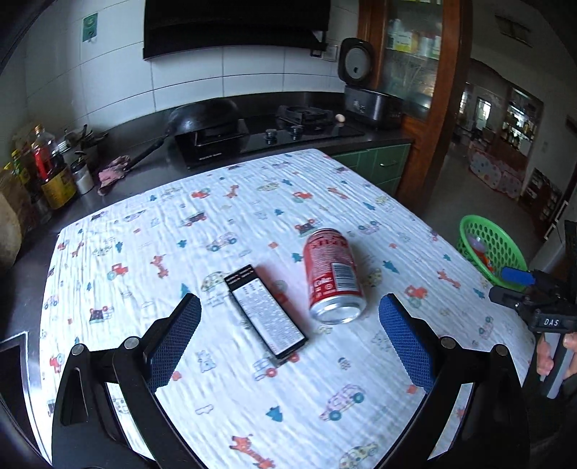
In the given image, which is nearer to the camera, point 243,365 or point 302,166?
point 243,365

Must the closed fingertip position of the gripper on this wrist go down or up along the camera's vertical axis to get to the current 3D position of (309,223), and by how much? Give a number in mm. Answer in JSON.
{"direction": "up", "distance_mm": 52}

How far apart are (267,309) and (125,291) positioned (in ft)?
0.739

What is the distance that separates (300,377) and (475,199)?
3.176 metres

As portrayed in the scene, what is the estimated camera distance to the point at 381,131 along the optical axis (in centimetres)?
98.4

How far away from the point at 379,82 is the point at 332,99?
327 mm

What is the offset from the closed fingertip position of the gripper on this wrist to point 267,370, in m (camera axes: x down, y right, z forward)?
(0.116, -0.025, 0.079)

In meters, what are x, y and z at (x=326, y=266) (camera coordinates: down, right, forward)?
(0.037, 0.040, 0.243)

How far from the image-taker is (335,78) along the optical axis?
3.661ft

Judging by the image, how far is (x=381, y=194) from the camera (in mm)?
484

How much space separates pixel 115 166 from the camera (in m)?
0.545

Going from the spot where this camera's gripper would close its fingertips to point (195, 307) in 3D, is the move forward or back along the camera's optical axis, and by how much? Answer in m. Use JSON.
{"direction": "back", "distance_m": 0.029}

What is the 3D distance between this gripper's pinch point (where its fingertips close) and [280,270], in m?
0.184

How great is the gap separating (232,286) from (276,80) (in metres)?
1.103

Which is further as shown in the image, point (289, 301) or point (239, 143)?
point (239, 143)

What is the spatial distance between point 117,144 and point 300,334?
102.8cm

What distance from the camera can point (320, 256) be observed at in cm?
25.5

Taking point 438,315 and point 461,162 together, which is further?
point 461,162

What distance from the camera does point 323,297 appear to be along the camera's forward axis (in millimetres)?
221

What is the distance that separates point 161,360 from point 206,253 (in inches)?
10.99

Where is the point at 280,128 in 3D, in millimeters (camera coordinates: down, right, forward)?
(-425, -43, 845)

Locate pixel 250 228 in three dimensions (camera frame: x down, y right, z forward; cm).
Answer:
(-0.6, -6.8, 37.5)

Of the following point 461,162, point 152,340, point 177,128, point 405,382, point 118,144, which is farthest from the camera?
point 461,162

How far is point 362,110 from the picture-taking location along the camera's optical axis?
971 millimetres

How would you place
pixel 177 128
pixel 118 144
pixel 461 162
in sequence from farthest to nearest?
1. pixel 461 162
2. pixel 118 144
3. pixel 177 128

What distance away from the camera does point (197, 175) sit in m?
0.512

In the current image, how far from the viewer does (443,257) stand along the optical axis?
0.343 metres
